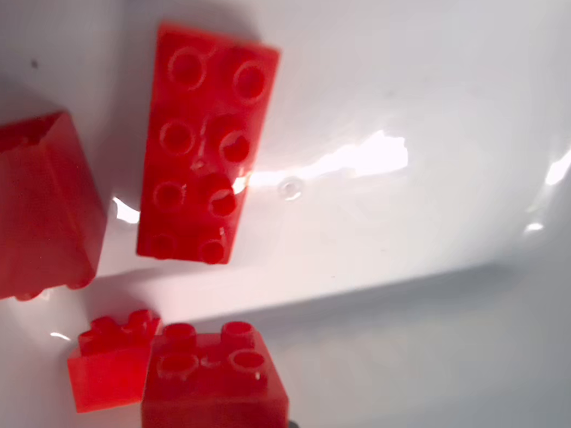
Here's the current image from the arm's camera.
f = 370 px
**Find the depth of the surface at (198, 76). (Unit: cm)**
Roughly 9.0 centimetres.

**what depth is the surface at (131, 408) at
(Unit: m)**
Close to 0.140 metres.

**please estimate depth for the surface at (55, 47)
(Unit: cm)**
Roughly 9.5 centimetres.

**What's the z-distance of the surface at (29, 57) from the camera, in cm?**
About 9.3 centimetres.

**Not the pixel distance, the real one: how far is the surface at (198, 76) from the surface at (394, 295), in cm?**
13.6 centimetres

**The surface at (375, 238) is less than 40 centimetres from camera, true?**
yes

